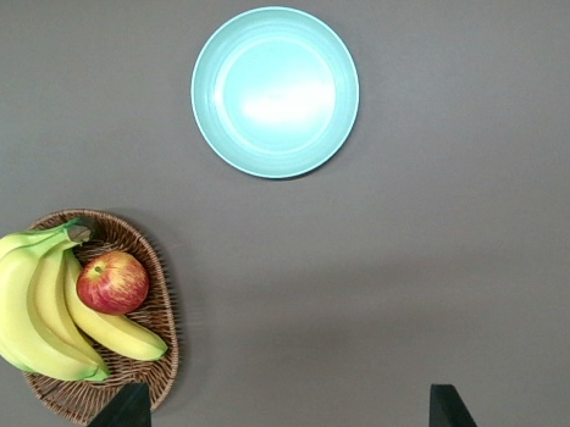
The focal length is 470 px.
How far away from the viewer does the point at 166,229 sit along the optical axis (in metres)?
0.612

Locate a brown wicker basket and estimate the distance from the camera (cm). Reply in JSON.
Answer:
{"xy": [159, 320], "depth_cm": 60.7}

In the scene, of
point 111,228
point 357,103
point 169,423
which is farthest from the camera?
point 169,423

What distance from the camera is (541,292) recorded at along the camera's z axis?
56.7cm

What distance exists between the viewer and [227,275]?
608 mm

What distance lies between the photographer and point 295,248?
1.955 ft

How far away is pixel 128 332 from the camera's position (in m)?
0.584

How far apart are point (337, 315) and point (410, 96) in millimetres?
286

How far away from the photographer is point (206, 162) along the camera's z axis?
0.599 m

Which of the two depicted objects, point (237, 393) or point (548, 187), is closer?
point (548, 187)

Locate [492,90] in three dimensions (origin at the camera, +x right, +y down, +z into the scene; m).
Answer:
(0.251, -0.148, 0.553)

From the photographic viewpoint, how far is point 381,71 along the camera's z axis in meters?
0.566

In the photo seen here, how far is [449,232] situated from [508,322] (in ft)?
0.453

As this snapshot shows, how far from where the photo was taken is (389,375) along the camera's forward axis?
0.597m

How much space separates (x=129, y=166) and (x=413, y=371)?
44.3 cm

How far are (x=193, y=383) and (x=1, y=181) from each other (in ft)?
1.176

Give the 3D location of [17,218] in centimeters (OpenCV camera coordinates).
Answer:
(-34.3, 0.7, 63.2)

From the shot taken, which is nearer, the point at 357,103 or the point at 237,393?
the point at 357,103
